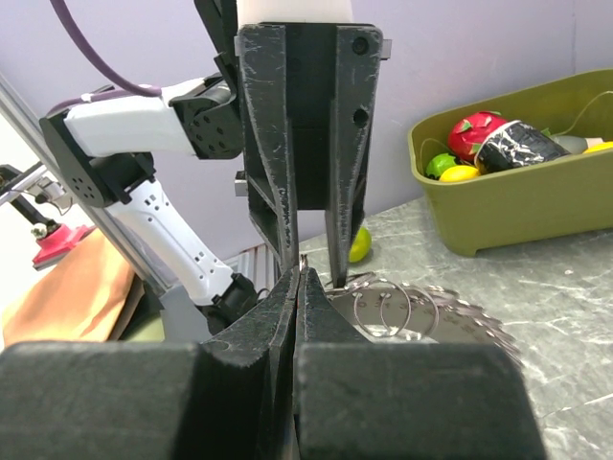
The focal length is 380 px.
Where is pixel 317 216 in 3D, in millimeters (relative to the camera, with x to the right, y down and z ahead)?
(9, -27, 876)

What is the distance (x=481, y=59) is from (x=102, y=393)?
857 mm

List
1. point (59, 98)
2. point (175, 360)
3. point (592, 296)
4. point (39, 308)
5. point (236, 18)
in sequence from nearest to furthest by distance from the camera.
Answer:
1. point (175, 360)
2. point (236, 18)
3. point (592, 296)
4. point (59, 98)
5. point (39, 308)

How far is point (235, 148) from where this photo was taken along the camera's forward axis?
0.317 m

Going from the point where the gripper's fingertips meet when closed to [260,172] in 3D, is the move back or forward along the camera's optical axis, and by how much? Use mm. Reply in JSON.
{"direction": "forward", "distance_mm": 59}

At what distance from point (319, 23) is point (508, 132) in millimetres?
496

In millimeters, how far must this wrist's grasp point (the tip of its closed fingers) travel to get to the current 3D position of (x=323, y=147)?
88

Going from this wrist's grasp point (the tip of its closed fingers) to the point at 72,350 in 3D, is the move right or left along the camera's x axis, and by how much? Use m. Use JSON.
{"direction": "left", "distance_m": 0.017}

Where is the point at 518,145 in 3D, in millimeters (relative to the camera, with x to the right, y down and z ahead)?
(305, -123, 557)

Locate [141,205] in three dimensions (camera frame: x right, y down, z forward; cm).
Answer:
(-22.8, -3.0, 49.6)

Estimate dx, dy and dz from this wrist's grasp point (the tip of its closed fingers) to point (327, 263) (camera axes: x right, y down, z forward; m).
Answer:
(0.033, 0.054, 0.636)

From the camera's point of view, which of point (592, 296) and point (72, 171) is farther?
point (592, 296)

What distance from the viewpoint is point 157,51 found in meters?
0.658

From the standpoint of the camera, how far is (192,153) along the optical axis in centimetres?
35.6

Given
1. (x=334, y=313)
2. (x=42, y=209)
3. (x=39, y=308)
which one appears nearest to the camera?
(x=334, y=313)

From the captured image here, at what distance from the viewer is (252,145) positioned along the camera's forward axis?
0.664ft

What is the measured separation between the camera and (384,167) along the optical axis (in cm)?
83.3

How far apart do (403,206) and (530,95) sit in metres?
0.320

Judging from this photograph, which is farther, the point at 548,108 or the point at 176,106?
the point at 548,108

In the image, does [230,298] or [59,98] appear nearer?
[230,298]

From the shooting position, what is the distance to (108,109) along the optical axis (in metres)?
0.389

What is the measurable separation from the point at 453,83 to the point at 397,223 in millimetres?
304

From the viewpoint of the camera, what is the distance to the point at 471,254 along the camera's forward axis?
64.8 cm

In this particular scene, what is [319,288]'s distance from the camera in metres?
0.116

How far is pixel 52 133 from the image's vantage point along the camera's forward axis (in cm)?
42.1

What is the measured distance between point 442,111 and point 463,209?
0.868ft

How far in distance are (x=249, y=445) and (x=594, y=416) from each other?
1.641ft
